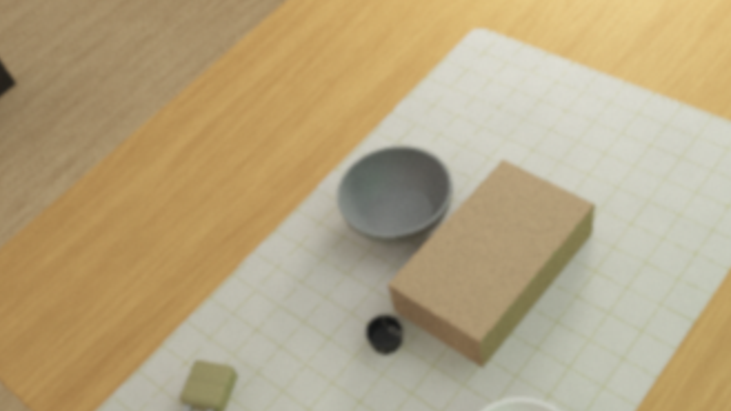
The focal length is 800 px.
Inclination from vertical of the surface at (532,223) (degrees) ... 90
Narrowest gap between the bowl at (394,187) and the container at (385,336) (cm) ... 7
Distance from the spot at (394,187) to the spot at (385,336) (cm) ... 17
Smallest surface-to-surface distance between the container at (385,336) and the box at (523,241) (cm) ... 1
